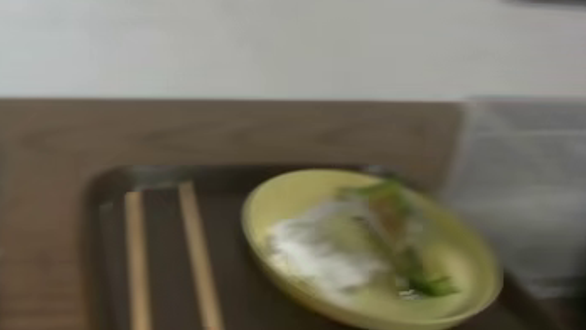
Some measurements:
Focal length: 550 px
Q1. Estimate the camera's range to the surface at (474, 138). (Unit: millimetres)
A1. Approximately 466 millimetres.

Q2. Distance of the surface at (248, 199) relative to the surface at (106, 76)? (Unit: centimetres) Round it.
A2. About 26 centimetres.

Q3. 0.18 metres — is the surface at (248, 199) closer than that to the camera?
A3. No

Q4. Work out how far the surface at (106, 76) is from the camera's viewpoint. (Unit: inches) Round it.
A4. The depth is 23 inches.

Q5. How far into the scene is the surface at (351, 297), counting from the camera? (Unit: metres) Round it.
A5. I'd estimate 0.37 metres.

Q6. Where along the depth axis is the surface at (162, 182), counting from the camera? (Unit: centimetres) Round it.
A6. 45 centimetres or so.

